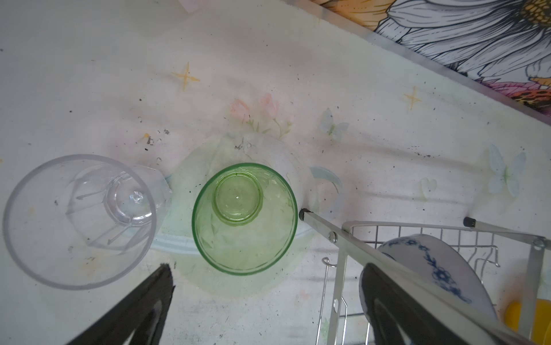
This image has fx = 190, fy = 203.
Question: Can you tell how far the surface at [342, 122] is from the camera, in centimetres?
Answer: I'd say 27.3cm.

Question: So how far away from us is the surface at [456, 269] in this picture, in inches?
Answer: Close to 6.0in.

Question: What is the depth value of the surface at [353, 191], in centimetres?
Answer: About 28.0cm from the camera.

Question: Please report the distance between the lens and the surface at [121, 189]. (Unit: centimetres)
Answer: I'd estimate 21.0cm.

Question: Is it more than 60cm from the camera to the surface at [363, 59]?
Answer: No.

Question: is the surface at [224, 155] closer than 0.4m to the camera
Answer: Yes.

